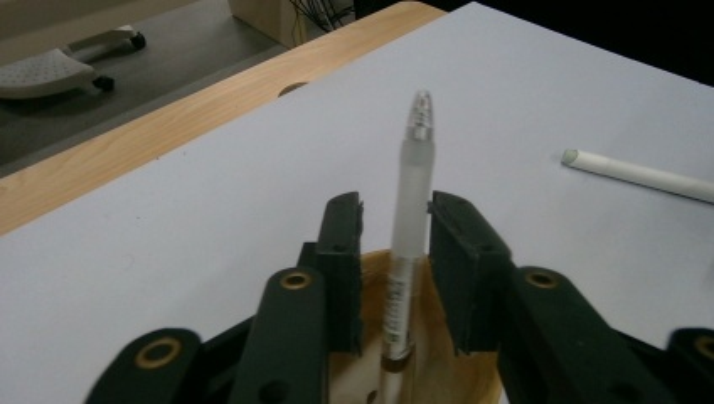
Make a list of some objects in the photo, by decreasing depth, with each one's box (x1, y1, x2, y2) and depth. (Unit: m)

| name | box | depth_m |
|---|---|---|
| white chair base | [0, 25, 147, 99] | 1.360 |
| white paper tube | [561, 150, 714, 204] | 0.239 |

